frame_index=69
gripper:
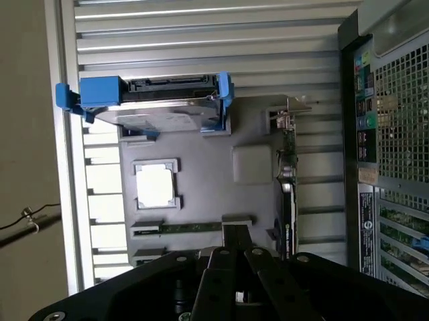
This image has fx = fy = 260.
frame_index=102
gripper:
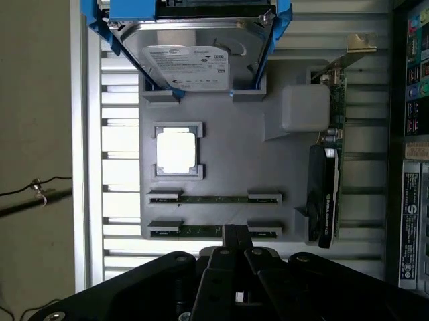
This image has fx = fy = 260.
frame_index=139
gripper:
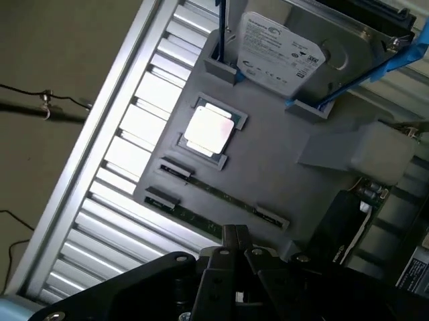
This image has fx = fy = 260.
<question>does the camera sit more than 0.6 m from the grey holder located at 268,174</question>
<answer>no</answer>
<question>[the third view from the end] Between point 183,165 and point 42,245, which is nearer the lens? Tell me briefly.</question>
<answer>It looks like point 183,165 is nearer.</answer>
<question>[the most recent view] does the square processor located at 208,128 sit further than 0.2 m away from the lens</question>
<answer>yes</answer>
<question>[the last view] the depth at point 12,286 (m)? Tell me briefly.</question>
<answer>0.300 m from the camera.</answer>
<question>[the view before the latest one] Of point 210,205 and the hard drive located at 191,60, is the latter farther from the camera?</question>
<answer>no</answer>
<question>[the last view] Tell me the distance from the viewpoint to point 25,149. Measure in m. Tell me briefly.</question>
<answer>Roughly 1.072 m from the viewpoint.</answer>
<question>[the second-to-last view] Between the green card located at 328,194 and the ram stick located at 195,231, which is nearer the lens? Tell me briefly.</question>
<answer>Looks like the green card.</answer>
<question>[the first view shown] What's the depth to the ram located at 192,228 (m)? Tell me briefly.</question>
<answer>0.323 m from the camera.</answer>
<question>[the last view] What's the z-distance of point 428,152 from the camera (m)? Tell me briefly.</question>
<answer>The camera is 0.281 m from point 428,152.</answer>
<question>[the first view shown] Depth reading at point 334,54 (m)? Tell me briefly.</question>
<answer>0.326 m or so.</answer>
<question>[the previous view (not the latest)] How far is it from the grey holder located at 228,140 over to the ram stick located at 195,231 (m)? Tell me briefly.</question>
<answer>They're about 0.109 m apart.</answer>
